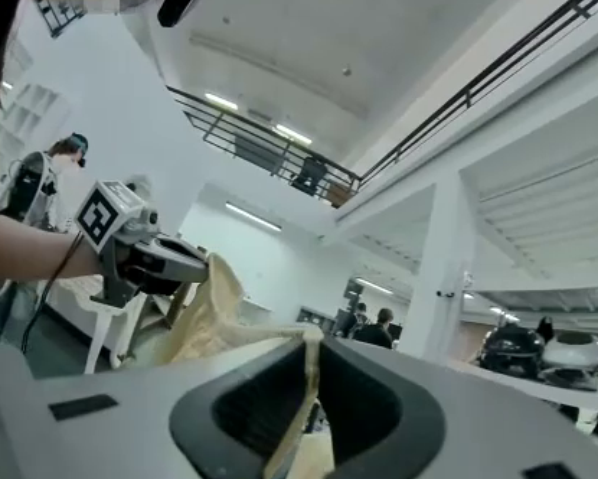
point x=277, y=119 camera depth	6.26 m
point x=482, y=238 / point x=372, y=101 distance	4.13 m
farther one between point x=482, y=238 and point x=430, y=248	point x=482, y=238
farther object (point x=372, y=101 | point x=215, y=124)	point x=372, y=101
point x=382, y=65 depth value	3.44 m
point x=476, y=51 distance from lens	1.75 m
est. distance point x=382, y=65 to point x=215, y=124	3.47 m
